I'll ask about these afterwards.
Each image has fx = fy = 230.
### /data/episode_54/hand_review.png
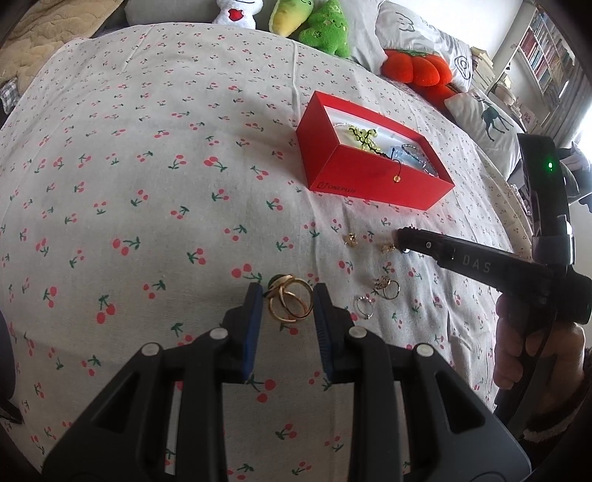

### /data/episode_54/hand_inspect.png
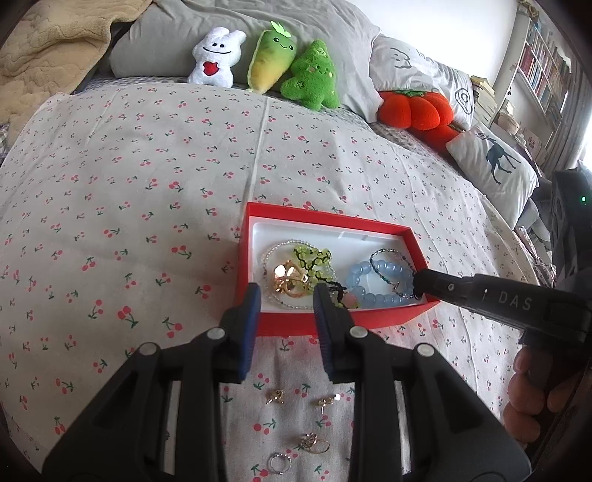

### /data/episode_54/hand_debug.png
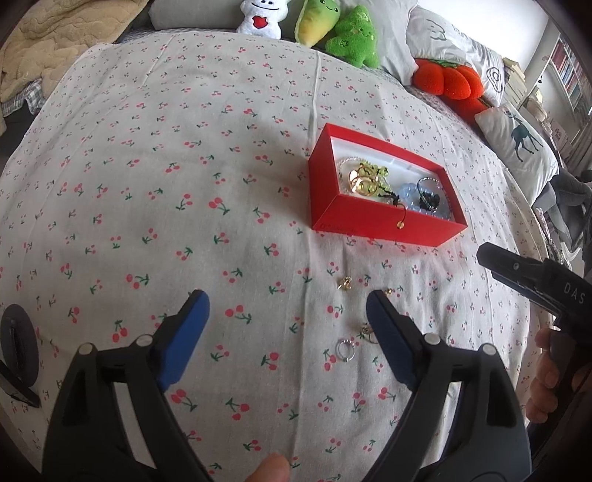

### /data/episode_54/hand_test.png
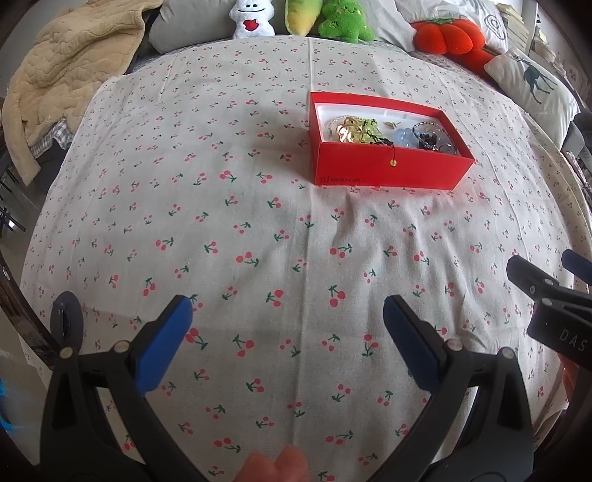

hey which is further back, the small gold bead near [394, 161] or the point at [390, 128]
the point at [390, 128]
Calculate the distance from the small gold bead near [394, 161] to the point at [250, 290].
0.164m
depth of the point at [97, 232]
0.198m
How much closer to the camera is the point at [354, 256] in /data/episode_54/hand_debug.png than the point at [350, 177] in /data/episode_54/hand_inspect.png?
0.132m
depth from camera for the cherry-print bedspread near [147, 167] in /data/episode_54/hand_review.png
0.145m
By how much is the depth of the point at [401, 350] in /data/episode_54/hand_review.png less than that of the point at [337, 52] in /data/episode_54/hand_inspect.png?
0.430m
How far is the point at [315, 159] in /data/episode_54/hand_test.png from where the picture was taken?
0.201m
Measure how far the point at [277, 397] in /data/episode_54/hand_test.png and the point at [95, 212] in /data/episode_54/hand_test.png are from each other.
0.287m
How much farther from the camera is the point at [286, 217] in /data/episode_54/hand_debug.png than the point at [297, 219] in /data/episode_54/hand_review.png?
0.031m
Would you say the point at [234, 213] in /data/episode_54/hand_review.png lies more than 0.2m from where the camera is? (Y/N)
N
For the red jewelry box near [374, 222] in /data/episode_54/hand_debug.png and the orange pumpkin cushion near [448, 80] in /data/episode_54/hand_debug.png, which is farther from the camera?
the orange pumpkin cushion
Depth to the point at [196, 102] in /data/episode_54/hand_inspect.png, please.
0.317m
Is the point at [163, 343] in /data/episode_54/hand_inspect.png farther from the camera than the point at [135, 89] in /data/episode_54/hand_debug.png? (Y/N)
N
